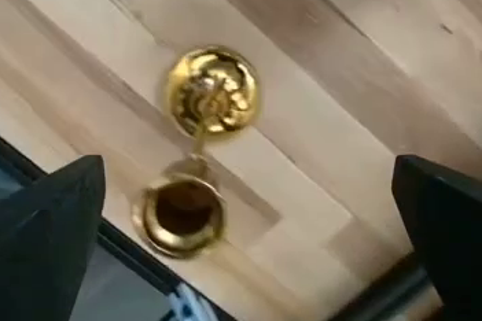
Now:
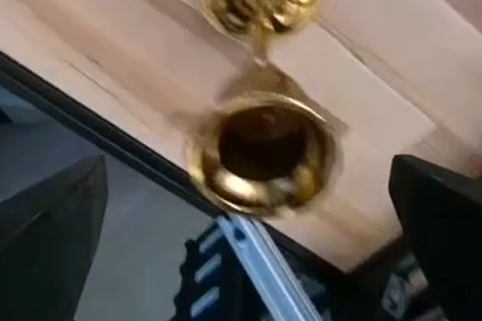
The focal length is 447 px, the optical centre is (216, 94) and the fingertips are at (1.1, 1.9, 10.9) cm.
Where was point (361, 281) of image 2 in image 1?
out of view
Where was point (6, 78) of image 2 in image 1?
out of view
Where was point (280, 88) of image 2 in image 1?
[199, 174]
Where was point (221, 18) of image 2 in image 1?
[180, 120]
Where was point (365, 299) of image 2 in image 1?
out of view
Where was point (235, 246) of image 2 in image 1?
out of view
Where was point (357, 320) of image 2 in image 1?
out of view
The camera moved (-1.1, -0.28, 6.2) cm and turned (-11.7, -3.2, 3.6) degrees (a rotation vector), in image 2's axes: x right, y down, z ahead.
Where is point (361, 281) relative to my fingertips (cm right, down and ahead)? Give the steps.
In image 1: out of view, so can't triangulate
Estimated depth ~ 32.0 cm
Right of the camera ~ 10.5 cm
Down from the camera ~ 13.6 cm
Offset = (right, down, depth) - fingertips = (10.5, 13.6, 32.0) - (1.1, 1.9, 10.9) = (9.4, 11.7, 21.1) cm
Is that point where the fingertips would close? no
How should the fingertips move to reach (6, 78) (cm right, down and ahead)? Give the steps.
In image 1: out of view, so can't triangulate
Estimated depth ~ 27.8 cm
Right of the camera = (x - centre x) * depth / focal length = (6 - 216) * 27.8 / 447 = -13.1 cm
Down from the camera = (y - centre y) * depth / focal length = (78 - 94) * 27.8 / 447 = -1.0 cm
Offset = (right, down, depth) - fingertips = (-13.1, -1.0, 27.8) - (1.1, 1.9, 10.9) = (-14.2, -2.9, 16.9) cm
Is that point where the fingertips would close? no
